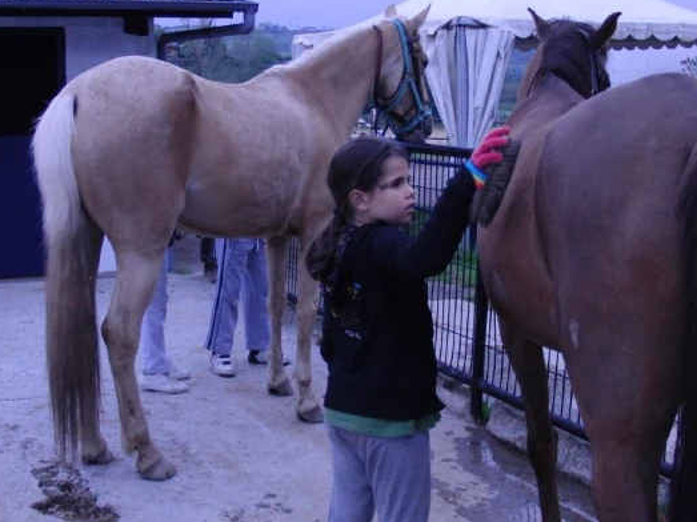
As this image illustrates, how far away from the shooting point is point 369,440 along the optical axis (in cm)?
246

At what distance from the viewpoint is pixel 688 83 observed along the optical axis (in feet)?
7.20

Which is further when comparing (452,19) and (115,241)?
(452,19)

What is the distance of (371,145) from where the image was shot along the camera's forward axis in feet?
7.97

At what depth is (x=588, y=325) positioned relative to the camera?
83.6 inches

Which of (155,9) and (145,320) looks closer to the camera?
(145,320)

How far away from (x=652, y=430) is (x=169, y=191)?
269 cm

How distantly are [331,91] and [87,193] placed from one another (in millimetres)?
1671

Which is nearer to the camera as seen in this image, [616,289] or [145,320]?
[616,289]

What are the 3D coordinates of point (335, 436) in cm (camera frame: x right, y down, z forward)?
(-4, 51, 258)

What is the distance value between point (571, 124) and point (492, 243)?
48 cm

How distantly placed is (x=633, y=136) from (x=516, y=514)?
7.58 ft

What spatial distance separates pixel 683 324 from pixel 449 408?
3377mm

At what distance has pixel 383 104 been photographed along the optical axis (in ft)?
17.3

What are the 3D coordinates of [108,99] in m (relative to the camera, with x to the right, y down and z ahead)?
(-1.10, -0.74, 4.03)

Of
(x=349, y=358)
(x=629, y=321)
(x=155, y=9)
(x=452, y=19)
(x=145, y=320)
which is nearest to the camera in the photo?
(x=629, y=321)

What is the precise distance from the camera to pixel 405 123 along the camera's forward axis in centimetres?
532

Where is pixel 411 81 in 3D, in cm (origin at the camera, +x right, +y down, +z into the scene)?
(37, -107, 520)

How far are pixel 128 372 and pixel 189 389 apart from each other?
1315 mm

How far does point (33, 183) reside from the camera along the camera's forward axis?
8420mm

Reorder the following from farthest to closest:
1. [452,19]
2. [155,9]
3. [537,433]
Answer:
1. [452,19]
2. [155,9]
3. [537,433]

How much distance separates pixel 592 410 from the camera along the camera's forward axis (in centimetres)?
213

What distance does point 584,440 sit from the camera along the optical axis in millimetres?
4247
